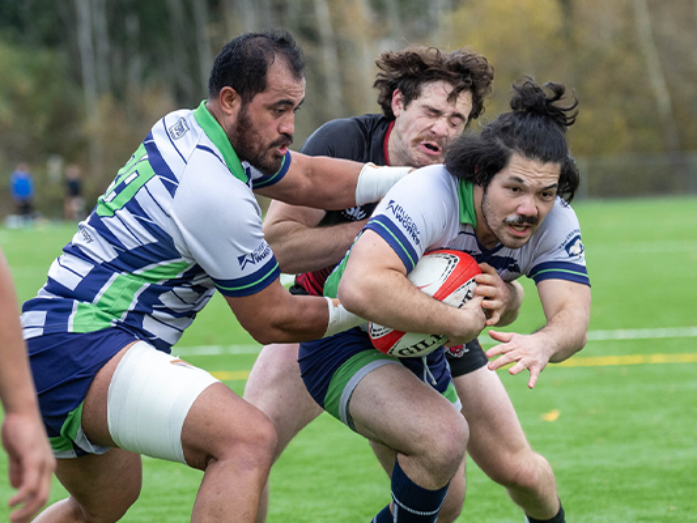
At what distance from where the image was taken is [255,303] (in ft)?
25.2

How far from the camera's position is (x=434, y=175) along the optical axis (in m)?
8.37

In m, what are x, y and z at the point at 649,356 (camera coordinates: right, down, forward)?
(2.76, 0.87, 19.60)

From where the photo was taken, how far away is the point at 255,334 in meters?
7.89

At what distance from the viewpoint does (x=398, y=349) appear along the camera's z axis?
334 inches

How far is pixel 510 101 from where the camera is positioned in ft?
27.6

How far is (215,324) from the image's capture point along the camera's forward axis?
25517 millimetres

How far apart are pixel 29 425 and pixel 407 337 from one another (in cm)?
330

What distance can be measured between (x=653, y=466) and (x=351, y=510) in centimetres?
214

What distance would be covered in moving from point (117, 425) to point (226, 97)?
1.37 metres

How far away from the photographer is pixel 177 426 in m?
7.04

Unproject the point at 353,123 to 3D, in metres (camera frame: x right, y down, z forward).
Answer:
(0.03, -0.67, 10.35)

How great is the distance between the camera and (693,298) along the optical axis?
2673 cm

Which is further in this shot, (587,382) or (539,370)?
(587,382)

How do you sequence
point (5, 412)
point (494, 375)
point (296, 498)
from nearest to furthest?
point (5, 412) → point (494, 375) → point (296, 498)

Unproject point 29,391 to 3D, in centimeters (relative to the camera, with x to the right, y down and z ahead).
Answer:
(-78, 32, 519)

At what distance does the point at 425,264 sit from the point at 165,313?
1059 millimetres

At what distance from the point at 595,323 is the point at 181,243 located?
54.3 ft

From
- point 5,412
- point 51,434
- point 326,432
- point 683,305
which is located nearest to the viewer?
point 5,412

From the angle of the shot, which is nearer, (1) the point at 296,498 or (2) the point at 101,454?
(2) the point at 101,454

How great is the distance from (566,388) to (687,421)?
8.50ft

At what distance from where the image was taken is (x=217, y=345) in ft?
73.4

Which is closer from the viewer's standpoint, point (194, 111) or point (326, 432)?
point (194, 111)
